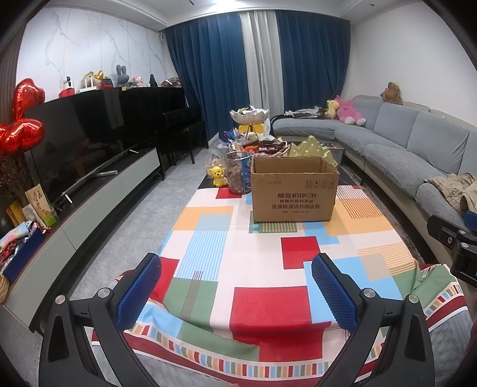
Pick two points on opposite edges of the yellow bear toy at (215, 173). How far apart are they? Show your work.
True size: about 8.7 cm
Endpoints: (213, 166), (221, 186)
Size in the image = sqrt((221 - 213)^2 + (186 - 166)^2) = 22 px
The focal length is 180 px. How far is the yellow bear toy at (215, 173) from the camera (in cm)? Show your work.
Depth = focal length * true size / size in the image = 180 * 8.7 / 22 = 71.2 cm
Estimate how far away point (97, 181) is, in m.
1.163
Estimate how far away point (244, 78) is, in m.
2.323
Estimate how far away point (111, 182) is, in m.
1.148
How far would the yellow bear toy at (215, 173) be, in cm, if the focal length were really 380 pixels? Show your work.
Depth = focal length * true size / size in the image = 380 * 8.7 / 22 = 150.3 cm
